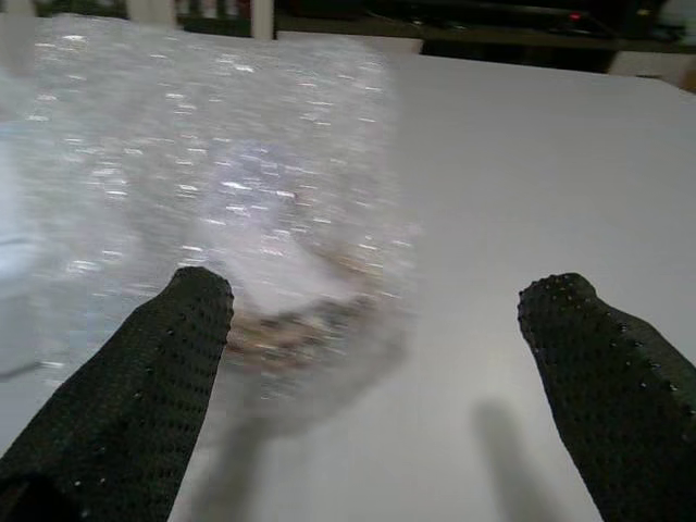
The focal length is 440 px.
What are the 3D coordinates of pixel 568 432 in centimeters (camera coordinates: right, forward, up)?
(4.2, 8.2, -3.3)

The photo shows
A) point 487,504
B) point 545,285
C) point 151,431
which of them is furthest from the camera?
point 487,504

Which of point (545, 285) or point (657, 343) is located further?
point (545, 285)

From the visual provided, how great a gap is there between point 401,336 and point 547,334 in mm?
89

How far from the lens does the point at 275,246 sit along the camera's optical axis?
0.149 m

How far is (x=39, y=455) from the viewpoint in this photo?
5.3 centimetres

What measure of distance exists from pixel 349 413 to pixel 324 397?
0.033 feet

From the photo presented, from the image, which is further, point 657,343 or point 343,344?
point 343,344

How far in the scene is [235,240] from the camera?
0.476 ft

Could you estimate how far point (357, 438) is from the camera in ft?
0.469

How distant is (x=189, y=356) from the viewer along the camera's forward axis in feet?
0.249

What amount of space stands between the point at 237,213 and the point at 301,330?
1.72 inches

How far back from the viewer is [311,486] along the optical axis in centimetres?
13.0

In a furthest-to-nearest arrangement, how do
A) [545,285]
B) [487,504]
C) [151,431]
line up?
[487,504], [545,285], [151,431]

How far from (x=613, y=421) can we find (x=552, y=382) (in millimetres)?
18

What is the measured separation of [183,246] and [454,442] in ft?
0.357

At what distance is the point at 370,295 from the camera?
157 mm

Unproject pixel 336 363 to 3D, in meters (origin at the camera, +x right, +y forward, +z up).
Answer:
(-0.003, 0.161, -0.039)

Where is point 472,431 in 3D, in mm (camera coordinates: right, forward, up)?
(43, 150, -60)

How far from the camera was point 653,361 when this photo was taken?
0.213ft

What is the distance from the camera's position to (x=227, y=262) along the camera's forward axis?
0.466ft
